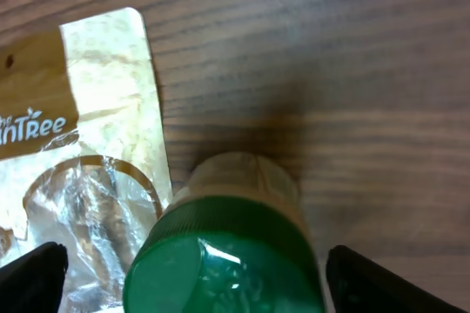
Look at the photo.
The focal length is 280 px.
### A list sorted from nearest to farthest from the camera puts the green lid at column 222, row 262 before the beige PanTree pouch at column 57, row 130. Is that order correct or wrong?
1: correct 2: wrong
1

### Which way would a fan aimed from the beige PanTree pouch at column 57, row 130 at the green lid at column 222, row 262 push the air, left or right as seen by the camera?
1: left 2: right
2

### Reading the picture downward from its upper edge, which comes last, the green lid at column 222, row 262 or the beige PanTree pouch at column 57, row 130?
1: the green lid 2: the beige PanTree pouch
1

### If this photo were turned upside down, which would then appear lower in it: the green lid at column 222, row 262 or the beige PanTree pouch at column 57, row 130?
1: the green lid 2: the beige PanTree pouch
2

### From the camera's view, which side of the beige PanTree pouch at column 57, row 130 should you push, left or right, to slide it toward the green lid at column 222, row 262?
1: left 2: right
1

